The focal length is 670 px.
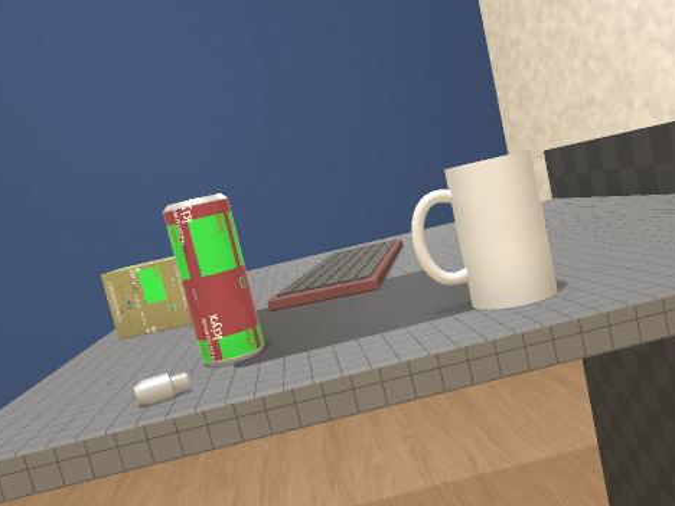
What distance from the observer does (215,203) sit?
52.7cm

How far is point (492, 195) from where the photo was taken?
0.49 meters

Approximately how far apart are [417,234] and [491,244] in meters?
0.06

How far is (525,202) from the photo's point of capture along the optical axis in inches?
19.61

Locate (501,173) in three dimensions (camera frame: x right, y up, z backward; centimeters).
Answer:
(12.0, 5.8, -49.3)

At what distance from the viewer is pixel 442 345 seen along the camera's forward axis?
1.444 ft

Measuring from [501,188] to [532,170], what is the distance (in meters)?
0.03

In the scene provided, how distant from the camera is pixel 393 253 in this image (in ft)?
3.20

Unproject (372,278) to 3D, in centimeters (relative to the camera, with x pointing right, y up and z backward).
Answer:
(3.9, -2.9, -74.1)

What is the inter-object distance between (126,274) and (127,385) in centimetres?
29.5

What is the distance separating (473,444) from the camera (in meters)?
2.26

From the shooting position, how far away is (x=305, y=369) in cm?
45.9

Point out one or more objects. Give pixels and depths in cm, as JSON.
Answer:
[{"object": "plug", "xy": [159, 388], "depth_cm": 45.7}, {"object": "keyboard", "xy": [339, 284], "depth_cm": 75.2}, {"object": "mug", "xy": [493, 232], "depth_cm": 49.9}, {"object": "can", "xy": [214, 278], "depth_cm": 52.4}]

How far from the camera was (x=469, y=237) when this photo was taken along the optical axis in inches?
20.18
